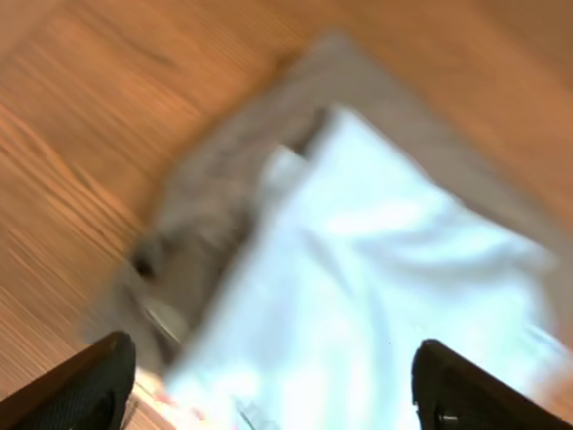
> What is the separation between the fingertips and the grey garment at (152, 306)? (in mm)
172 mm
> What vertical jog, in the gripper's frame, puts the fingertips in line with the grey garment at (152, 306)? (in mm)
88 mm down
